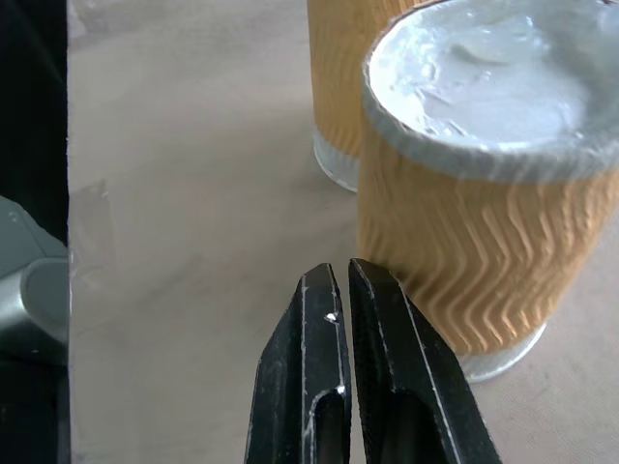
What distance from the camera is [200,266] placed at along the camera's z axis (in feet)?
0.515

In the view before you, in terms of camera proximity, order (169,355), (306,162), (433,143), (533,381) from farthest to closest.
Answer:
1. (306,162)
2. (169,355)
3. (533,381)
4. (433,143)

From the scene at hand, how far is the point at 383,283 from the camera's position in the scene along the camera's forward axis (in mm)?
82

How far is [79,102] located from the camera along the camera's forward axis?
23.4 centimetres

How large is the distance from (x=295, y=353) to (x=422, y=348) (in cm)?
2.1

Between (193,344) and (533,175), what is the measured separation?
0.393 feet

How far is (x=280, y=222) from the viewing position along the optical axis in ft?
0.531

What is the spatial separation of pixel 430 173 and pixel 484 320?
4.3 cm

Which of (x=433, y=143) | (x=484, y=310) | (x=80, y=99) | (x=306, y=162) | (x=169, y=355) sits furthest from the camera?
(x=80, y=99)

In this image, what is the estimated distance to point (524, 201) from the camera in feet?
0.213

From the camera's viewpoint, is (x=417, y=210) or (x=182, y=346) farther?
(x=182, y=346)

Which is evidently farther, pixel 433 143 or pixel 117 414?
pixel 117 414

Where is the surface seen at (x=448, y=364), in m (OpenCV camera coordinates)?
(0.024, 0.022, 0.062)

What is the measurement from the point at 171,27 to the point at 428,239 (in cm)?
26.7

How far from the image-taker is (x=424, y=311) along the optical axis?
9.2 cm

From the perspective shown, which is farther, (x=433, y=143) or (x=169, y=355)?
(x=169, y=355)

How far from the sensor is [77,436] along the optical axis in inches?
4.98

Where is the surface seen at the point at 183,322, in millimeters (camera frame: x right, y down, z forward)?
(-46, 34, 144)

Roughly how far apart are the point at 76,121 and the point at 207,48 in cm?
9.2

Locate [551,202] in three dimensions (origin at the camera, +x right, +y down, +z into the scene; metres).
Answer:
(0.042, -0.005, 0.065)

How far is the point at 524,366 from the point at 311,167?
4.43 inches

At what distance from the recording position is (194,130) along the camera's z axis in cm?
20.4

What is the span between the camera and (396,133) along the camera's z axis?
0.073m
